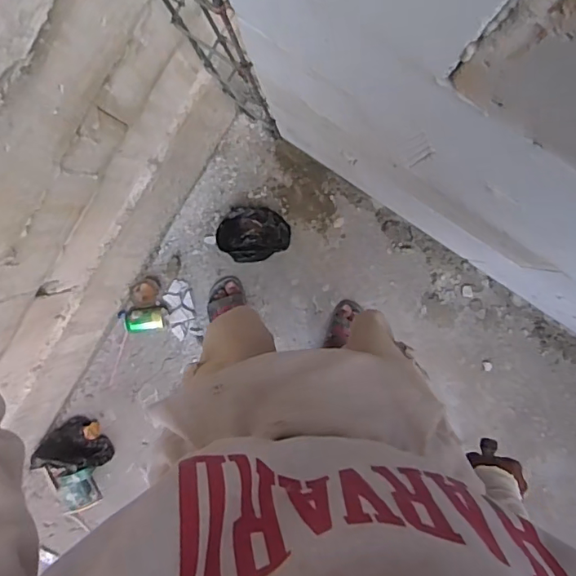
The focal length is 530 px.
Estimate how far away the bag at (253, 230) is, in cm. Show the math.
Edge pixels: (215, 234), (291, 234)
Real span ≈ 21.3 cm
Span in the image = 291 − 215 = 76 px
Depth = focal length × real span ÷ span in the image = 530 × 21.3 ÷ 76 = 148.5 cm
